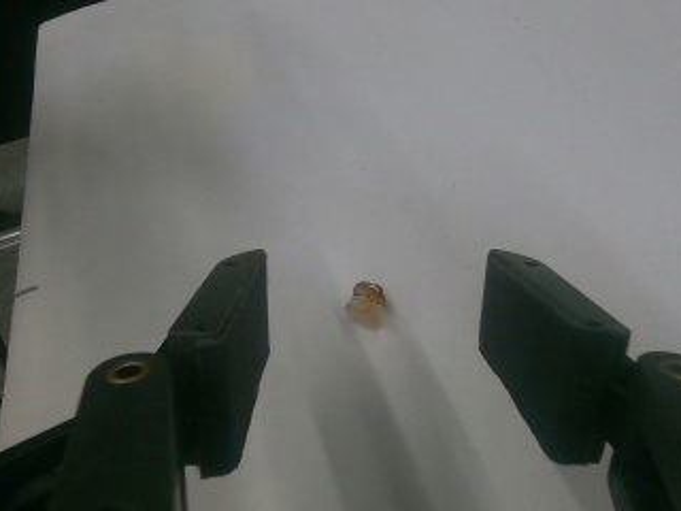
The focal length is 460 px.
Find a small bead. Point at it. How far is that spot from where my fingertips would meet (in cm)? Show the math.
Where the fingertips would meet: pixel (363, 282), depth ~ 11.2 cm
Small bead: pixel (367, 305), depth ~ 13.7 cm
Ahead = object depth - fingertip depth = 13.7 - 11.2 = 2.5 cm
Right of the fingertips ~ 0.3 cm
Down from the fingertips ~ 0.8 cm
Distance = sqrt(ahead**2 + right**2 + down**2) = sqrt(2.5**2 + 0.3**2 + 0.8**2) = 2.6 cm
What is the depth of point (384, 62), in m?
0.219
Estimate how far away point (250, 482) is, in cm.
12.0
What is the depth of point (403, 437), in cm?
12.2
